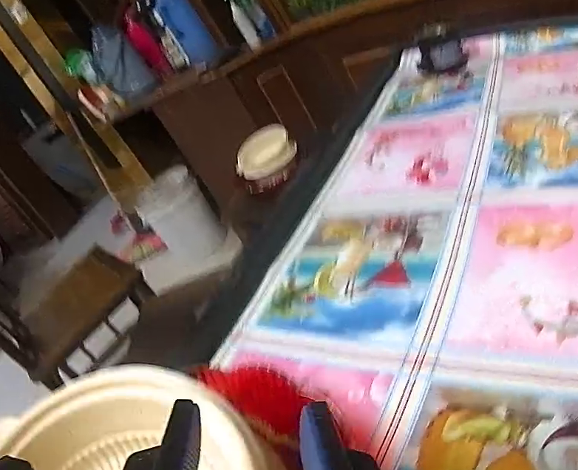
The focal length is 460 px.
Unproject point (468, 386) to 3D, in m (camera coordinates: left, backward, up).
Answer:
(-0.095, -0.214, -0.075)

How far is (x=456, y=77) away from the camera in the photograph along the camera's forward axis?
51.3 cm

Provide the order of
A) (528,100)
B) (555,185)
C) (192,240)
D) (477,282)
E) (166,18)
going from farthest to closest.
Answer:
(192,240)
(166,18)
(528,100)
(555,185)
(477,282)

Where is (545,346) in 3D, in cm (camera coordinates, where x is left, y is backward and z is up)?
(-13.8, -20.9, -5.4)

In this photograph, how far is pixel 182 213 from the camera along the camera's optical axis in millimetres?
1883

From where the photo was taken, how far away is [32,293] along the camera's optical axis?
9.491ft

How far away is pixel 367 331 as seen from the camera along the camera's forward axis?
277mm

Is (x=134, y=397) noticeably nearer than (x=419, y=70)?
Yes

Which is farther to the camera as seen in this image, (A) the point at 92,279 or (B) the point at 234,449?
(A) the point at 92,279

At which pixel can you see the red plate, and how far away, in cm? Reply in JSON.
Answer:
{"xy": [270, 386], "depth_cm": 21.1}

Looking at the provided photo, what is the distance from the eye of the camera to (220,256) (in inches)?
76.97

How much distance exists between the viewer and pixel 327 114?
1.564 metres

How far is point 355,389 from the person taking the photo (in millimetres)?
246

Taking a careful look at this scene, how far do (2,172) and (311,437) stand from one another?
378.3 centimetres

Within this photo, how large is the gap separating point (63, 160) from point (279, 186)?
3.285m

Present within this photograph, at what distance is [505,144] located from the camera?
363mm

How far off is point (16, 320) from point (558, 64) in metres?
1.440

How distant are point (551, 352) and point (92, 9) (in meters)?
2.269
